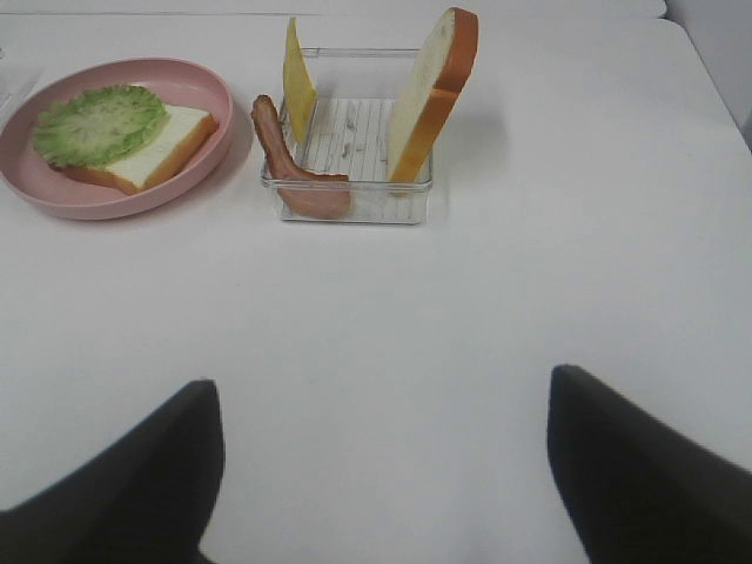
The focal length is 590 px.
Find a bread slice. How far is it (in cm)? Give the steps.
Pixel: (153, 165)
Endpoints: (99, 184), (211, 114)
Size in pixels = sqrt((211 - 99)**2 + (184 - 114)**2) = 132 px
Actual size ~ 11.4 cm
Depth = focal length * actual size / size in pixels = 590 * 11.4 / 132 = 51.0 cm
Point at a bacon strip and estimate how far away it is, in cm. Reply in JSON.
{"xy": [322, 205], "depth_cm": 46.6}
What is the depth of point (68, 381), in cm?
39.5
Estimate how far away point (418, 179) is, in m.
0.473
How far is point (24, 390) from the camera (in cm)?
39.2
